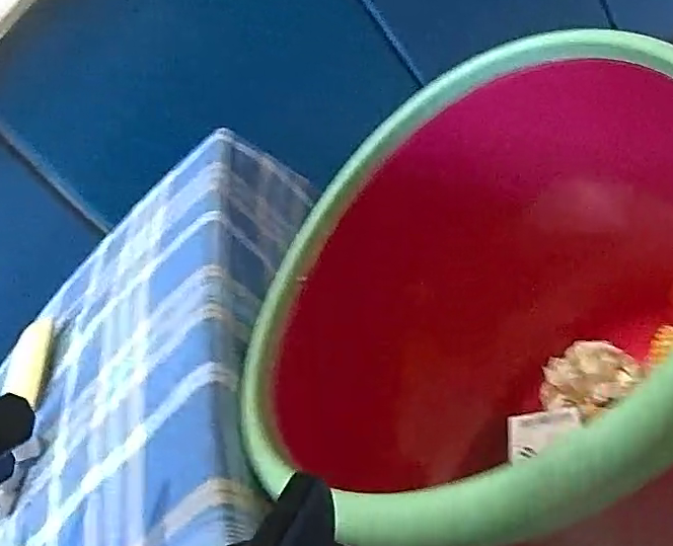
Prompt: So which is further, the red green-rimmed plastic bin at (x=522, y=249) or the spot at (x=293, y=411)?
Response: the red green-rimmed plastic bin at (x=522, y=249)

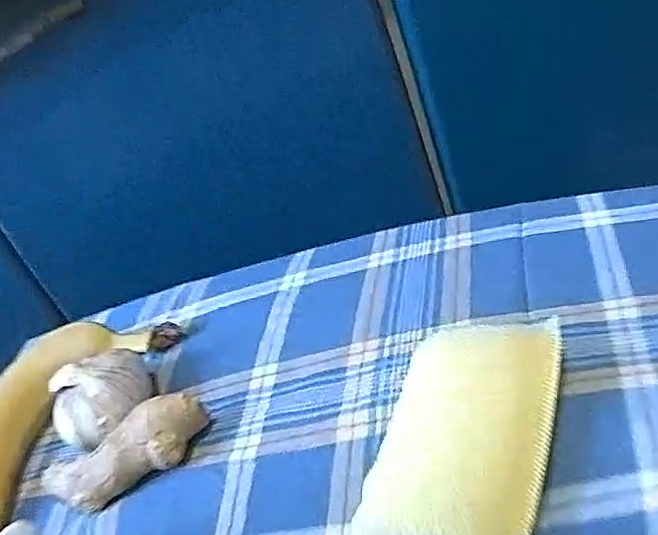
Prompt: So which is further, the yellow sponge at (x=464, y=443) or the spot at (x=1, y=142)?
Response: the spot at (x=1, y=142)

